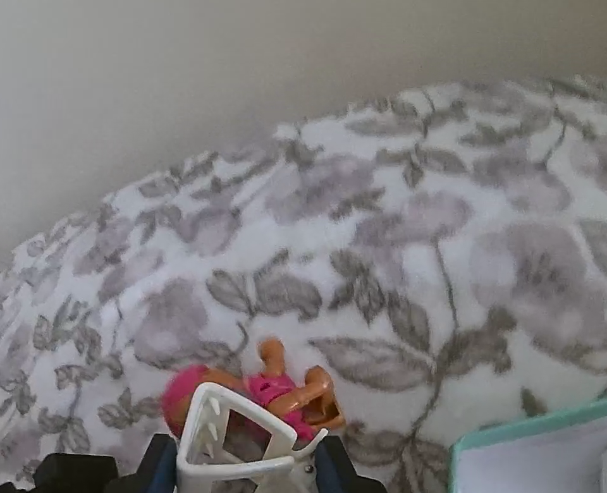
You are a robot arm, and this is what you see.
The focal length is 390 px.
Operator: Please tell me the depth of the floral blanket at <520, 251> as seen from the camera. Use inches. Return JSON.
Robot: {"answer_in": 6.6}
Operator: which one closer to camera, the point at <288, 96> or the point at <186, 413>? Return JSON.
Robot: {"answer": "point at <186, 413>"}
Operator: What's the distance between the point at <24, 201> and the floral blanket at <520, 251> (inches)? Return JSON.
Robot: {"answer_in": 21.3}
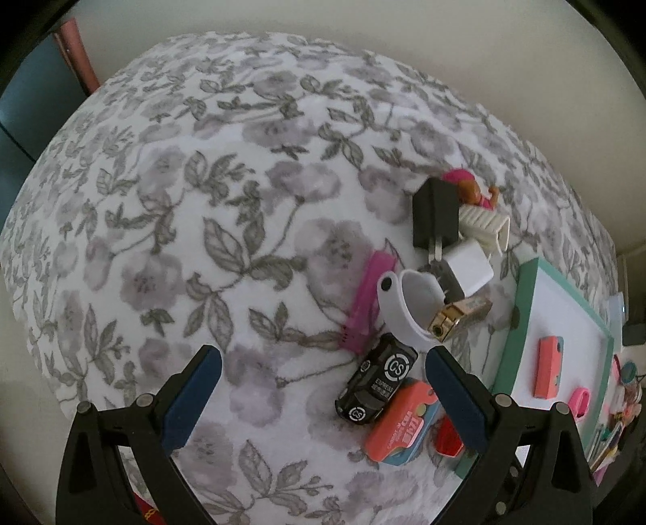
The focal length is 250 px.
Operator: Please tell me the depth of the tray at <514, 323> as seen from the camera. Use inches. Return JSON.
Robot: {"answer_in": 7.2}
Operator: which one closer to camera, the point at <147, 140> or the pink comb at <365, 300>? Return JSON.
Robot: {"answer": "pink comb at <365, 300>"}
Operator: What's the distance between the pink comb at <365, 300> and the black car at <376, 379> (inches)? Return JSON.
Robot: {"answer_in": 2.3}
